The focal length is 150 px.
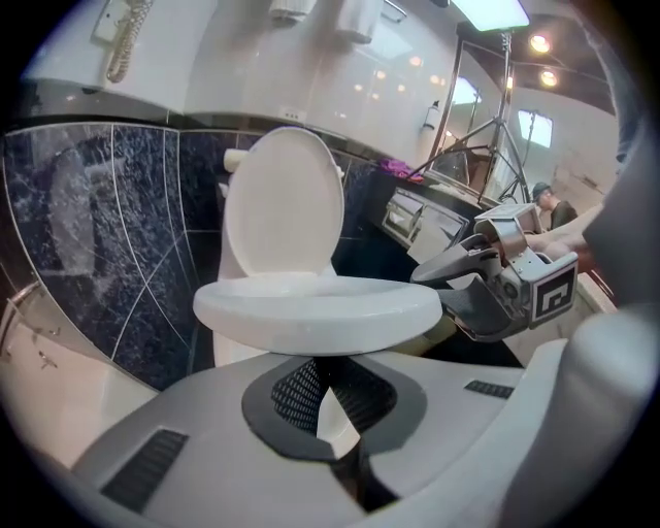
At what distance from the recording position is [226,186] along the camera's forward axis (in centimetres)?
42.2

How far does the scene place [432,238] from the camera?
1.415 ft

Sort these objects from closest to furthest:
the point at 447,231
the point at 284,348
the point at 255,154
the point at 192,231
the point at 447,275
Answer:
the point at 284,348 < the point at 447,275 < the point at 255,154 < the point at 447,231 < the point at 192,231

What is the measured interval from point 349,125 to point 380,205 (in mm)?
370

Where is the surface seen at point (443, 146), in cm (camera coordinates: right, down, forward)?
(68.9, -67.6, 66.7)

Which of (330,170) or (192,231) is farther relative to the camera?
(192,231)

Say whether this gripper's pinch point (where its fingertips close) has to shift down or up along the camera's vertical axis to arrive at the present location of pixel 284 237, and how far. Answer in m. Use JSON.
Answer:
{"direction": "up", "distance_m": 0.126}

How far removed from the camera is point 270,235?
44.8 cm

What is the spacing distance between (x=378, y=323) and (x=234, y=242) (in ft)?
1.456

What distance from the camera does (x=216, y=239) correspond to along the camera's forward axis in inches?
24.43

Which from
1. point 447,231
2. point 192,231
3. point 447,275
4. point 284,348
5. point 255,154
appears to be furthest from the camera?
point 192,231

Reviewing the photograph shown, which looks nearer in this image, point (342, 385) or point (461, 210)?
point (342, 385)

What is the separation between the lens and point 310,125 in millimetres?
483

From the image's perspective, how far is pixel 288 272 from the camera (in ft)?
1.668

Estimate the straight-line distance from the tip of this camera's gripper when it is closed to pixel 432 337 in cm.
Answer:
86.5

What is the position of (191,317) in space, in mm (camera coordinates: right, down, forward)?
(-638, 263, 571)

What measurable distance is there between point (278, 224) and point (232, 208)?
0.138 m

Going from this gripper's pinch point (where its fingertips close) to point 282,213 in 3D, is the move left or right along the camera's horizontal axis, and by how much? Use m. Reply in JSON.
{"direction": "left", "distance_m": 0.141}

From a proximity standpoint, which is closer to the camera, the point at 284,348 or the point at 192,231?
the point at 284,348

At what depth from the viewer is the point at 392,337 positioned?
0.085m

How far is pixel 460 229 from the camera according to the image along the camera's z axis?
35.1cm

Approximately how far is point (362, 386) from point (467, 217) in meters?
0.478

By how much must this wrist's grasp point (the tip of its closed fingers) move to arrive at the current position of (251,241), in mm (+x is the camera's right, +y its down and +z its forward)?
(-231, -110, 319)

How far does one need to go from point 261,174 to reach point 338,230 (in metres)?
0.293

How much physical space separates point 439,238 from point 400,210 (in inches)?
7.53

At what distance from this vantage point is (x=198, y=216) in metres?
0.535

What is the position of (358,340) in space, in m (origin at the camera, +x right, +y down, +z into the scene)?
(0.018, 0.045, 0.082)
